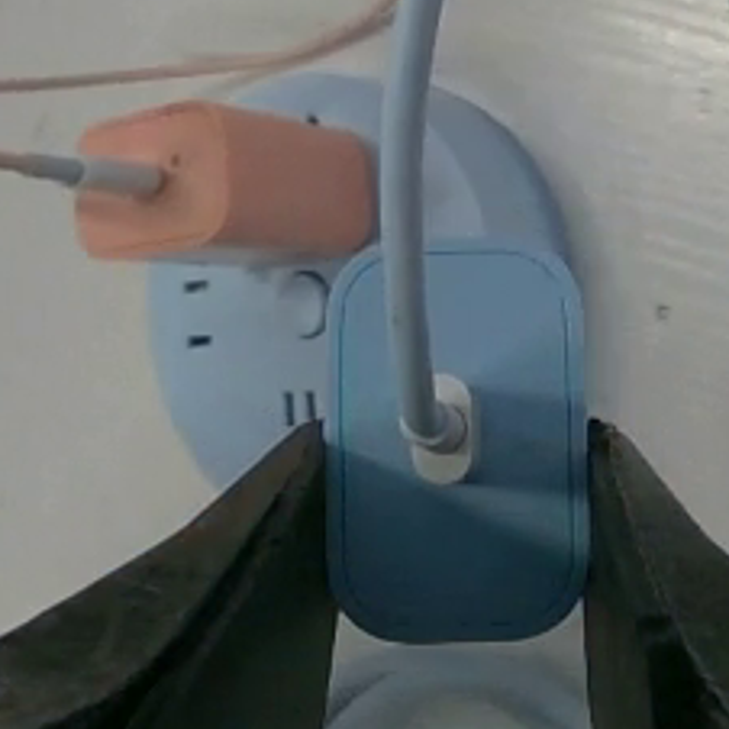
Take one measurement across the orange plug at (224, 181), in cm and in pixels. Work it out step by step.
True size ≈ 2.8 cm
Endpoints: (224, 104), (224, 259)
Apparent size = 259 - 104 = 155 px
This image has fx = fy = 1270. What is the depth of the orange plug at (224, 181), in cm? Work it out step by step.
Distance = focal length · true size / apparent size = 1270 · 2.8 / 155 = 22.9 cm
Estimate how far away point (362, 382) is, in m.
0.132
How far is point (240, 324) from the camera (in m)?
0.283
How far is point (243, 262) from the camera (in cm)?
26.6
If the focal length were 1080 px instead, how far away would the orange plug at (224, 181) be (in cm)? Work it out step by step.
Distance = focal length · true size / apparent size = 1080 · 2.8 / 155 = 19.5 cm
